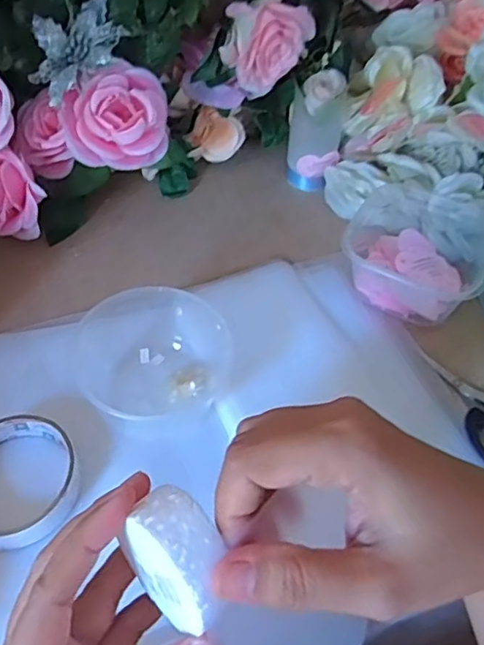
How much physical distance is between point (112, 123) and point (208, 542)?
1.168 feet

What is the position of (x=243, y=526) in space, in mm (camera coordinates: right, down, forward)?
(1, 73, 212)

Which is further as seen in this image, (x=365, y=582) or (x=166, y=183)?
(x=166, y=183)

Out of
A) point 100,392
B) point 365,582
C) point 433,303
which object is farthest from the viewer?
point 433,303

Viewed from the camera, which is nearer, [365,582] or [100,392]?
[365,582]

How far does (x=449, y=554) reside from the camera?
0.211m

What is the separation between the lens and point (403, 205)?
54.2 centimetres

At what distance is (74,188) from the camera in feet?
1.791

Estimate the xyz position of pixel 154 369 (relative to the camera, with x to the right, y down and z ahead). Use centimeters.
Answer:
(-6.9, 3.6, 45.6)

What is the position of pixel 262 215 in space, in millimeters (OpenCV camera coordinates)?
(22, -112, 587)

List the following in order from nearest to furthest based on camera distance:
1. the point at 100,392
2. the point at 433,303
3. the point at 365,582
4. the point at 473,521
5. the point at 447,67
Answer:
the point at 365,582
the point at 473,521
the point at 100,392
the point at 433,303
the point at 447,67

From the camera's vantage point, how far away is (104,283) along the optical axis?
1.693ft

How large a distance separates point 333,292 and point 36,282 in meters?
0.273

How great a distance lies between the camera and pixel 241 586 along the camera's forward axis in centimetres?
20.1

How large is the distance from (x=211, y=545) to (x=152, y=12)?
1.369ft

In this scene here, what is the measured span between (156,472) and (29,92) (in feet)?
1.130

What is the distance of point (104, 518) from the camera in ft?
0.702

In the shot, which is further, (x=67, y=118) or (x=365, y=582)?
(x=67, y=118)

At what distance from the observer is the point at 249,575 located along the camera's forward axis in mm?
201

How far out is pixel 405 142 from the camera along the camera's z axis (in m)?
0.560

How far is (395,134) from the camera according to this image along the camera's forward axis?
540 millimetres

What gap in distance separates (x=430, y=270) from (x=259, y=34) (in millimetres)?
249

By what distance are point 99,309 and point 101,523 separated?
0.239 metres
